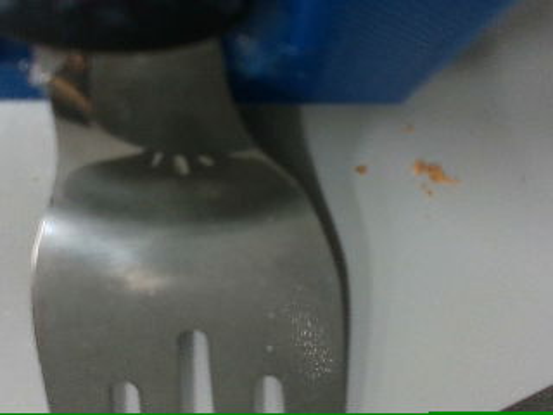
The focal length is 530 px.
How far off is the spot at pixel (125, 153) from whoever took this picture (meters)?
0.070 meters.
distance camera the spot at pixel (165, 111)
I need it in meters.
0.068 meters.
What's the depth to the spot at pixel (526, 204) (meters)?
0.075 meters.
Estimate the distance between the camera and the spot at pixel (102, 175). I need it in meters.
0.071 meters.
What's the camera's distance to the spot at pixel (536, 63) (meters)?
0.069 meters.
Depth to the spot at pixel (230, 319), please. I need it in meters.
0.079 meters.
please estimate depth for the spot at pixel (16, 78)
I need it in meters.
0.066 meters.
